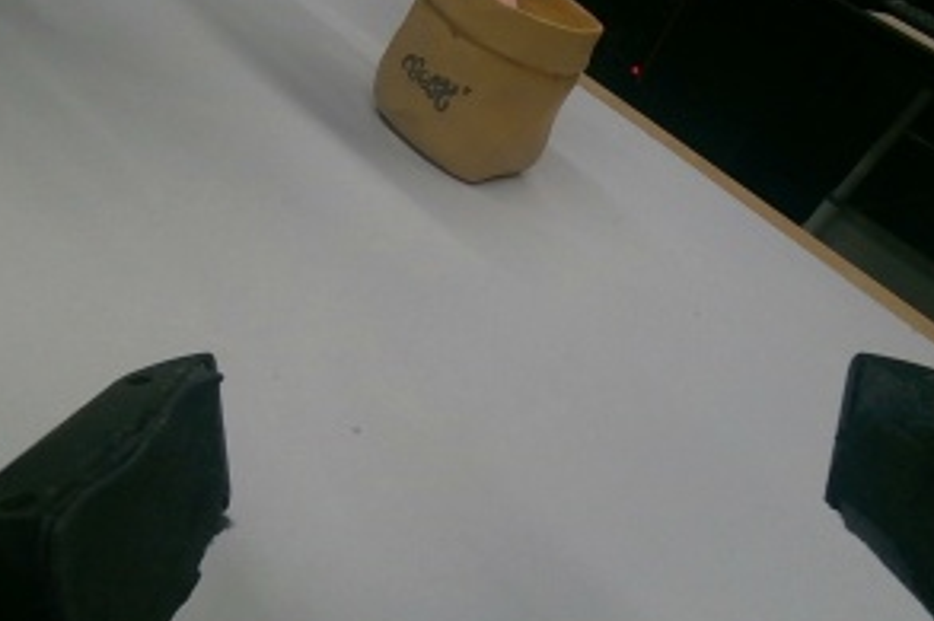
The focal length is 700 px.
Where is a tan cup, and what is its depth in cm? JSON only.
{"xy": [482, 65], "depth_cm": 28.0}
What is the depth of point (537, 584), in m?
0.172
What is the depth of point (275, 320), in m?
0.204
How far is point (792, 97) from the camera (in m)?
1.591
